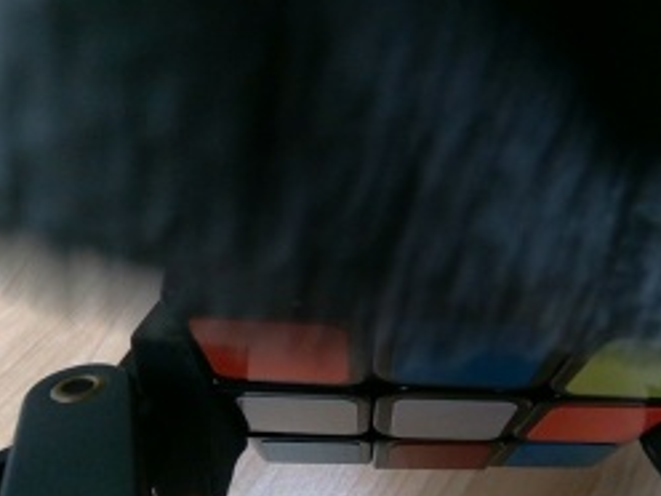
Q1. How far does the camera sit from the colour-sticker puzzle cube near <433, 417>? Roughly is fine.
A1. Approx. 7 cm

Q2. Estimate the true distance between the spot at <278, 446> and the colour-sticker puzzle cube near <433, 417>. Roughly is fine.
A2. Approx. 3 cm

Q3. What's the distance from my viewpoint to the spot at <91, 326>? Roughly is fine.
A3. Approx. 19 cm

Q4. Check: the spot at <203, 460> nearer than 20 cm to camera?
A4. Yes

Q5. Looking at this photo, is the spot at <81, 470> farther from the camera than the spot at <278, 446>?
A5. No

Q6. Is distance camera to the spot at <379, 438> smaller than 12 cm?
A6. Yes

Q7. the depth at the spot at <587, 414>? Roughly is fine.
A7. Approx. 7 cm

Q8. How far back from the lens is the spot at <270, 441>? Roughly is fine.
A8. Approx. 9 cm

